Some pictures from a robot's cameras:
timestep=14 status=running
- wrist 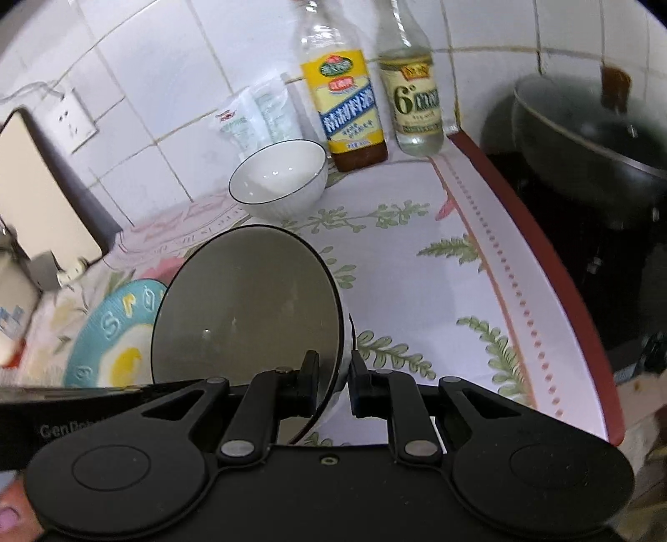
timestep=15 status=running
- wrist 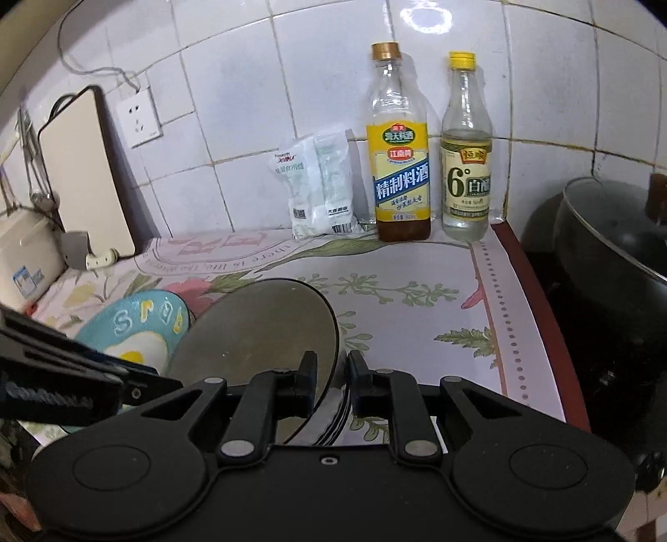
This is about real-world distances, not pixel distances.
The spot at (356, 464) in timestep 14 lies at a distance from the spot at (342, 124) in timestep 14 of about 37.3 centimetres.
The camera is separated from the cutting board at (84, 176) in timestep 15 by 45.4 centimetres.
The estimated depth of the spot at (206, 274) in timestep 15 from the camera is 43.3 centimetres.
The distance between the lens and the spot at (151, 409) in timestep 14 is 6.9 centimetres.
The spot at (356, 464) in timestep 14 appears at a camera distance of 5.3 centimetres.
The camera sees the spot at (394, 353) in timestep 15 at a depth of 27.3 centimetres.
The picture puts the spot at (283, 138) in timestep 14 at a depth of 37.5 centimetres.
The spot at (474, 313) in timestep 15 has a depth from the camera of 29.2 centimetres.
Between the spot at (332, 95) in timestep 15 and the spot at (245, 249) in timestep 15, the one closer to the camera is the spot at (332, 95) in timestep 15.
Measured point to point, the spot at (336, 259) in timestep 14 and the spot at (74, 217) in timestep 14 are 50.1 centimetres apart.
